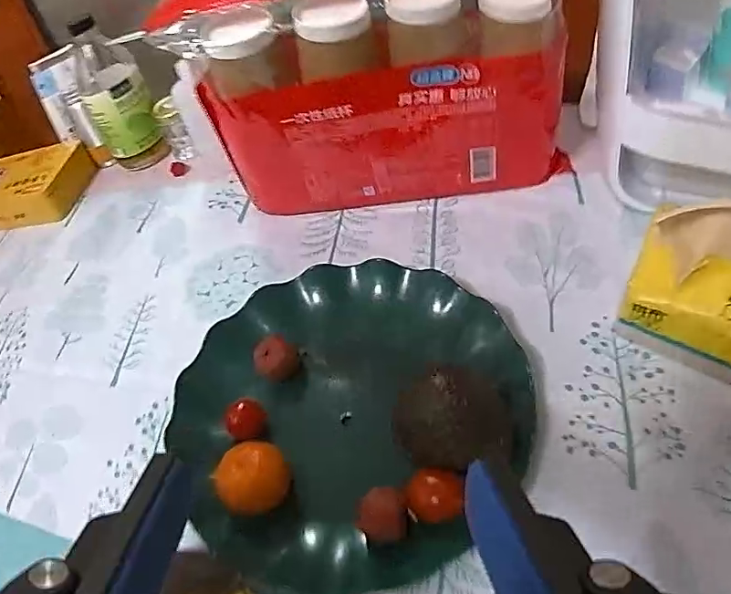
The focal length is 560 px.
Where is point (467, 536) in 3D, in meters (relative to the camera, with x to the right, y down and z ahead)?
(0.058, 0.130, 0.283)

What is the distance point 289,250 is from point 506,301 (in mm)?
191

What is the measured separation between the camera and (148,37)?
0.365m

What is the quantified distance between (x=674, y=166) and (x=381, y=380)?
290 millimetres

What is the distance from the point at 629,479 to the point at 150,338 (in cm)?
38.1

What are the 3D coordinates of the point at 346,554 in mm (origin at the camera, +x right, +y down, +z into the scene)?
(-10, 150, 301)

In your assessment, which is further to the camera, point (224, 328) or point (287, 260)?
point (287, 260)

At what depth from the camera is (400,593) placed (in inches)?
11.36

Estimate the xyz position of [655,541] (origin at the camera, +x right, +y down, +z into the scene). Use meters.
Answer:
(0.176, 0.143, 0.277)

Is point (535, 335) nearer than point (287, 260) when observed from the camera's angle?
Yes

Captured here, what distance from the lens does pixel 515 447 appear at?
312 mm

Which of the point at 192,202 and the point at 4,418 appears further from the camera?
the point at 192,202

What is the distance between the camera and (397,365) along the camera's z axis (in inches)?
14.94

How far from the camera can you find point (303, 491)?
33.4 cm

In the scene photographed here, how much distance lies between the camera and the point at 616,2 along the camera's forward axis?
0.326 m

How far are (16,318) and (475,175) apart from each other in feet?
1.536

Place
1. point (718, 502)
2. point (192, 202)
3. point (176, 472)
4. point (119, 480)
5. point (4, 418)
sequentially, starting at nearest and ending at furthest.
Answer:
point (176, 472) → point (718, 502) → point (119, 480) → point (4, 418) → point (192, 202)

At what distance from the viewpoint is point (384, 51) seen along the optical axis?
0.374 metres

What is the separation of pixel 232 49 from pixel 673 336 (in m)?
0.363

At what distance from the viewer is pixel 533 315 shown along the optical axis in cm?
39.6

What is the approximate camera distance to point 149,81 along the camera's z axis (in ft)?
1.880

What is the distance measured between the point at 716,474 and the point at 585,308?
155 millimetres

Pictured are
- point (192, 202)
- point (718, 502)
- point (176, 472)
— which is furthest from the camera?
point (192, 202)
